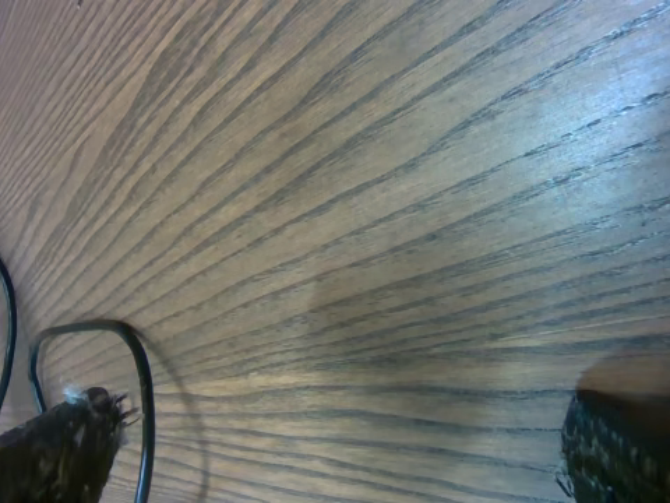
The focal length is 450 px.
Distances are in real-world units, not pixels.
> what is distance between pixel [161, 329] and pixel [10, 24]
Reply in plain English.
That's roughly 18.0 centimeters.
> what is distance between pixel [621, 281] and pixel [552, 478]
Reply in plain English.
That's roughly 4.9 centimeters.
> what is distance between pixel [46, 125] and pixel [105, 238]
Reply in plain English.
That's roughly 7.1 centimeters.
